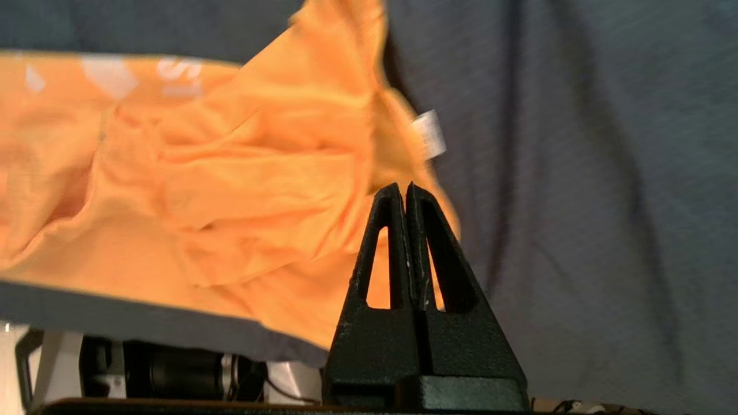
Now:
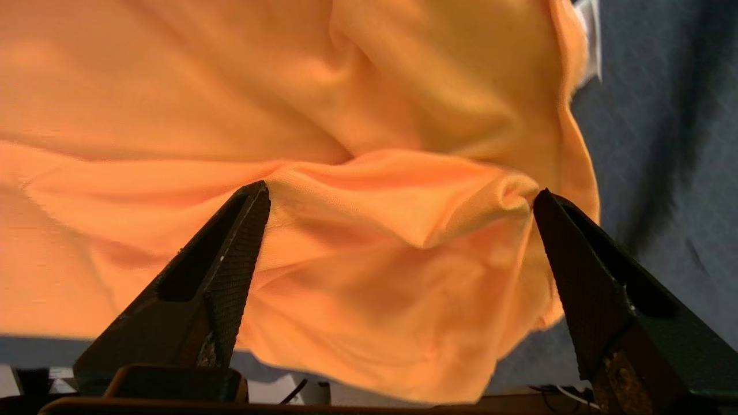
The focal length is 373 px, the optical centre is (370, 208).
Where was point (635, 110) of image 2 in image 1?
[483, 171]
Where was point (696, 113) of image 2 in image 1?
[523, 172]
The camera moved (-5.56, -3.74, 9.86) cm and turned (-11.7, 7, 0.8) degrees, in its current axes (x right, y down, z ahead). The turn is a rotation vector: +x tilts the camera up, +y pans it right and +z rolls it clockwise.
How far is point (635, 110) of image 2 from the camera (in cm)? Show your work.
In image 1: (483, 171)
Lens distortion: small
With the camera's turn undone = (483, 171) rotated by (11.7, -7, -0.8) degrees = (437, 92)
Parallax in x = 437 − 635 = -198 px
Pixels from centre = 437 − 370 = 67 px
Depth = (focal length × move right − pixels from centre × move ahead) / parallax = (373 × (-5.56) − 67 × 9.86) / (-198) = (-2073.88 − 660.62) / (-198) = -2734.5 / (-198) = 13.8 cm
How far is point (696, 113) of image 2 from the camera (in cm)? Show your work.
In image 1: (523, 172)
Lens distortion: small
With the camera's turn undone = (523, 172) rotated by (11.7, -7, -0.8) degrees = (476, 94)
Parallax in x = 476 − 696 = -220 px
Pixels from centre = 476 − 370 = 106 px
Depth = (focal length × move right − pixels from centre × move ahead) / parallax = (373 × (-5.56) − 106 × 9.86) / (-220) = (-2073.88 − 1045.16) / (-220) = -3119.04 / (-220) = 14.2 cm
